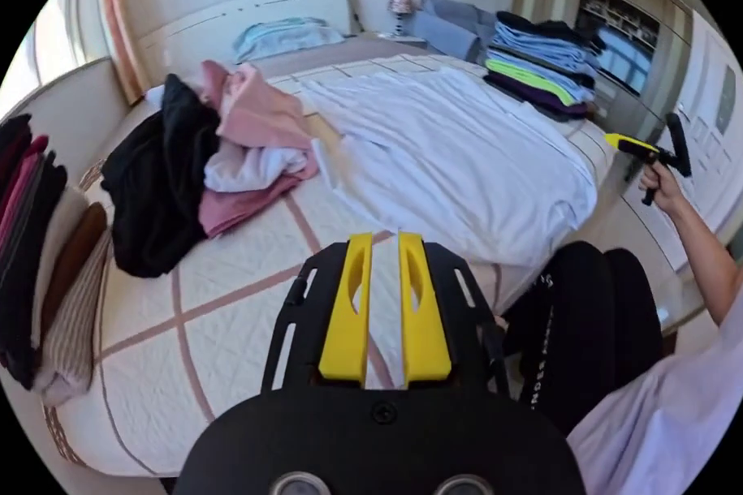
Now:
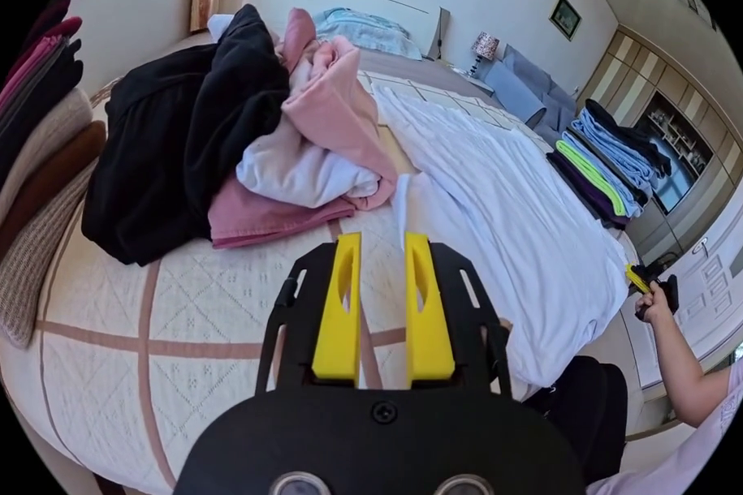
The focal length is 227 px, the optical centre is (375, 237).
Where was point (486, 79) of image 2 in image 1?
[415, 32]
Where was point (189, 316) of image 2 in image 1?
[205, 287]
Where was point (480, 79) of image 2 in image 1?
[408, 34]
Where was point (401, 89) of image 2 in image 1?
[325, 76]
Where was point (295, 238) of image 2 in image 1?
[262, 213]
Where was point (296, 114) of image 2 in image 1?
[227, 133]
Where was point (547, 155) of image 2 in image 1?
[484, 78]
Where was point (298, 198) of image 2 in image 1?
[250, 185]
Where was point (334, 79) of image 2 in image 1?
[237, 103]
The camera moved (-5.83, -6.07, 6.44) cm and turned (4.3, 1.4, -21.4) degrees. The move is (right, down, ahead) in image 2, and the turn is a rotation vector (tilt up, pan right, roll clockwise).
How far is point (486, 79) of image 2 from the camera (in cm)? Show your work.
Match in image 1: (415, 32)
Lens distortion: too large to triangulate
Estimated depth ≈ 164.7 cm
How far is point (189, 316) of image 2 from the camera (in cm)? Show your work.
Match in image 1: (205, 287)
Lens distortion: too large to triangulate
Estimated depth ≈ 12.6 cm
